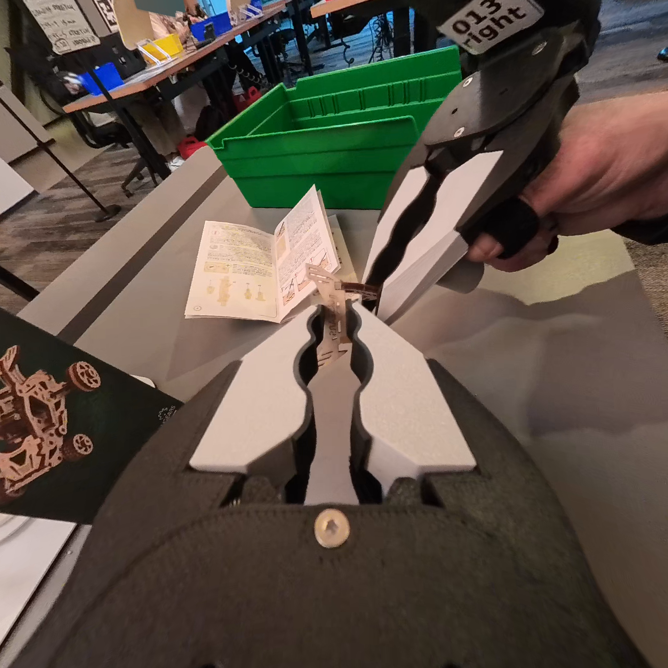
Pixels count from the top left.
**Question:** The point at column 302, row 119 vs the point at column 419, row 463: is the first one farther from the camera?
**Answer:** yes

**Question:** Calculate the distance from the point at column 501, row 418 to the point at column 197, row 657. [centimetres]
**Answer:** 19.8

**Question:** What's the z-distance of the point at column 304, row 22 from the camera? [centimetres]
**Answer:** 382.3

